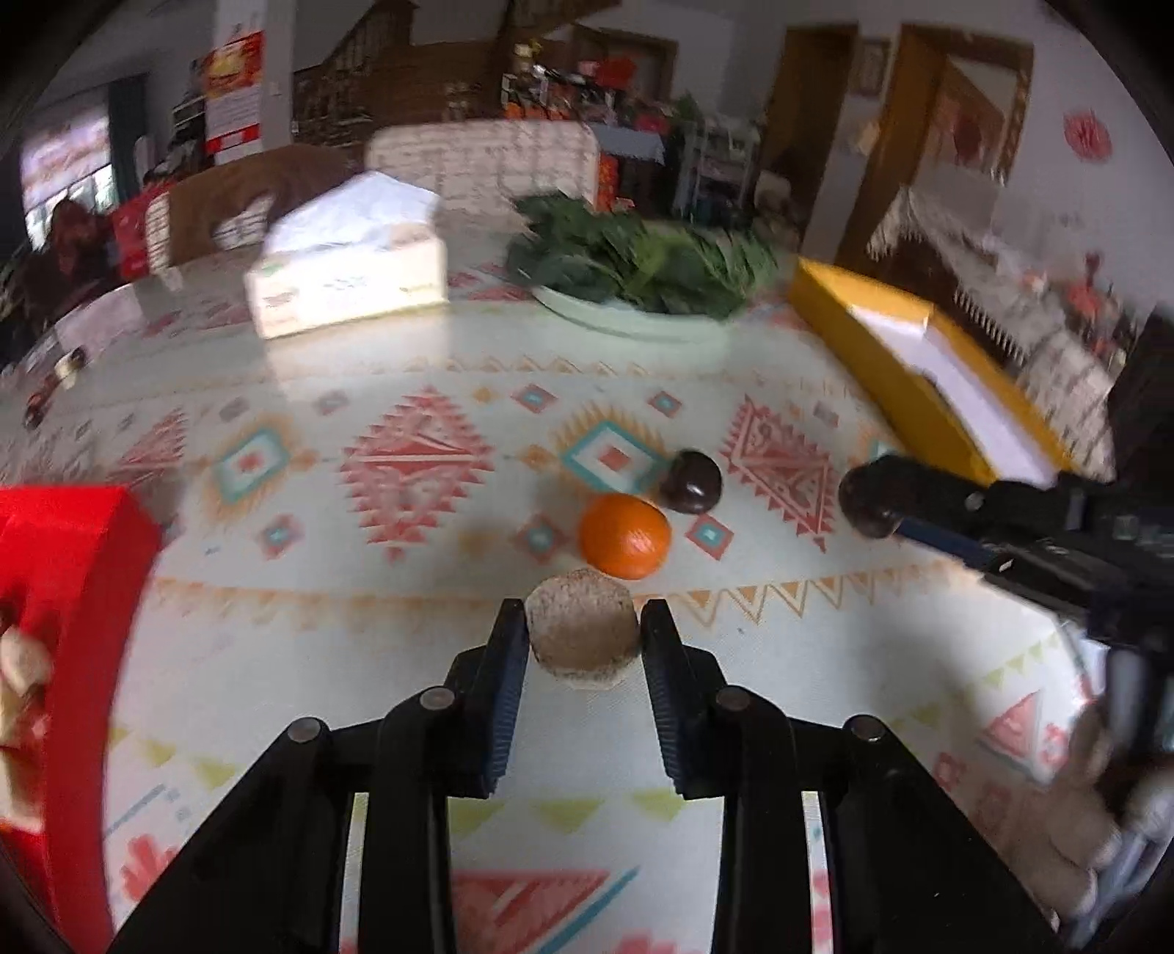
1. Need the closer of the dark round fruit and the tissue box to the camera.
The dark round fruit
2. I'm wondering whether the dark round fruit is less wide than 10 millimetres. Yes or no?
No
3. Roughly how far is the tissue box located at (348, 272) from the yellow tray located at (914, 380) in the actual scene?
Roughly 386 millimetres
